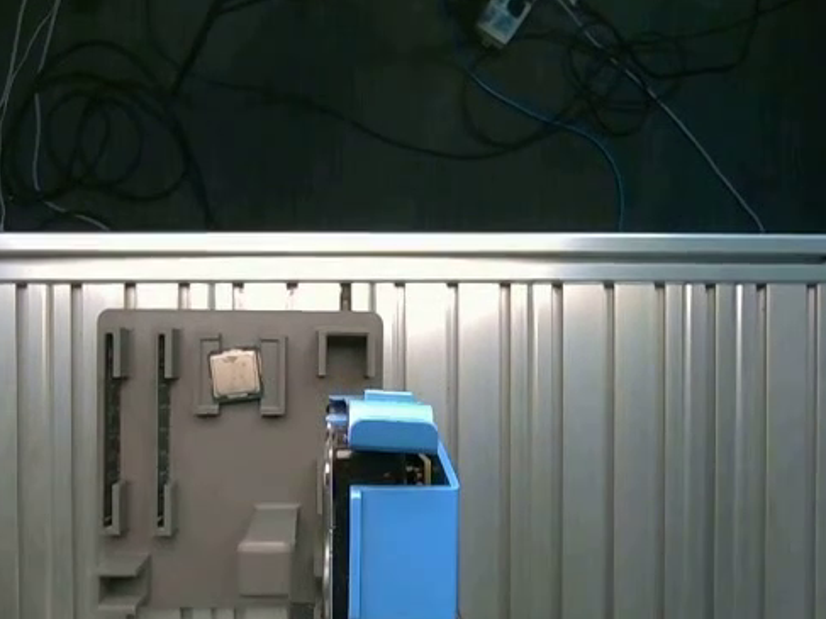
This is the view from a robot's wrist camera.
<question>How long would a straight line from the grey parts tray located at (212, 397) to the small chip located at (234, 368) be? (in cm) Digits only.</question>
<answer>3</answer>
